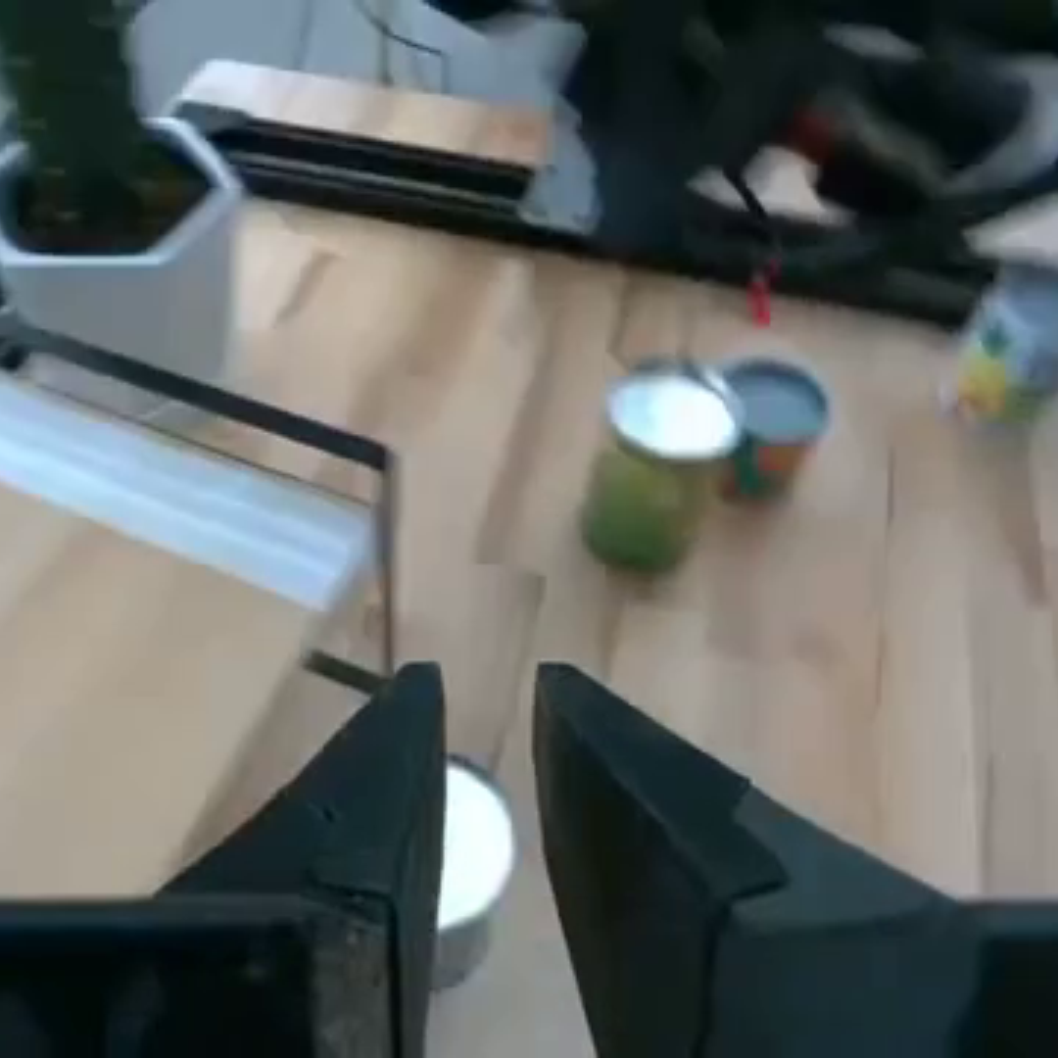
the can seen at (659, 468) est. width (inches) = 2
the can seen at (659, 468) distance from viewpoint (inches) = 18
the can seen at (659, 468) maximum length (inches) = 5
